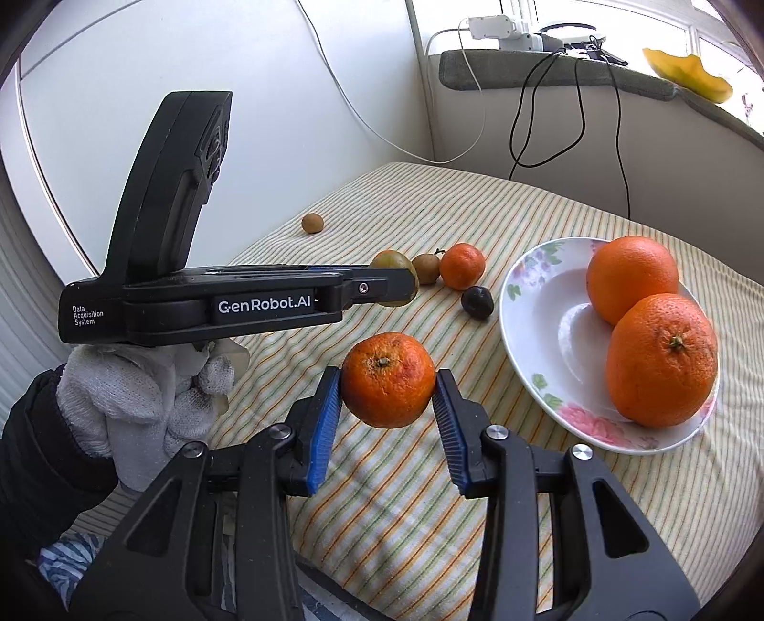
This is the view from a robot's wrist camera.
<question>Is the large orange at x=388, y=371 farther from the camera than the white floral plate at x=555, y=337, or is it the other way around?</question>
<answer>The white floral plate is more distant.</answer>
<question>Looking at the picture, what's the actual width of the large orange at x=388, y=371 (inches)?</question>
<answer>1.4 in, roughly.</answer>
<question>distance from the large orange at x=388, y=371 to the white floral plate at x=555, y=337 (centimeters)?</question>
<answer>It comes to 13.3 cm.</answer>
